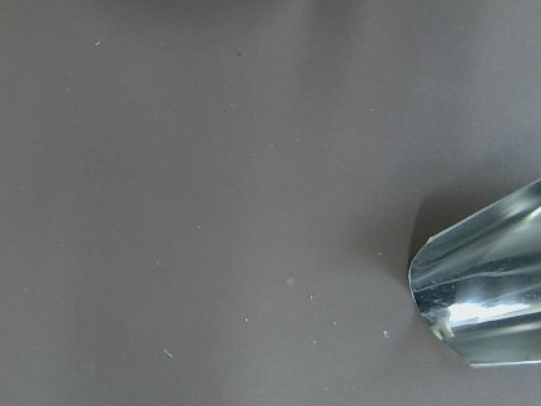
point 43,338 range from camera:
0.321 metres
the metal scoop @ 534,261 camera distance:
0.296 metres
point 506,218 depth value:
0.293 metres
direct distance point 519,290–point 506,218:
0.037 metres
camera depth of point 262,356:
0.323 metres
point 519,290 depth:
0.300 metres
